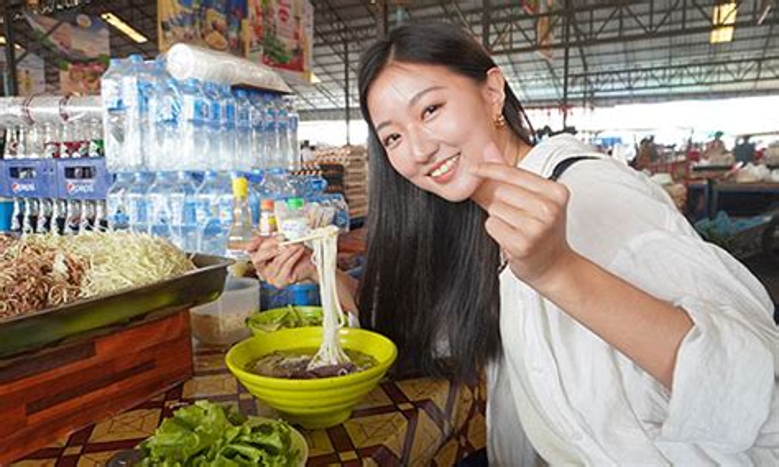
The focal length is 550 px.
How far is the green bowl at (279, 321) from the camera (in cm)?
157.7
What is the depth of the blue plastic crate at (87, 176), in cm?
336.7
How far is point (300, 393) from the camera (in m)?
1.069
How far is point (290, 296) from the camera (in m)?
1.916
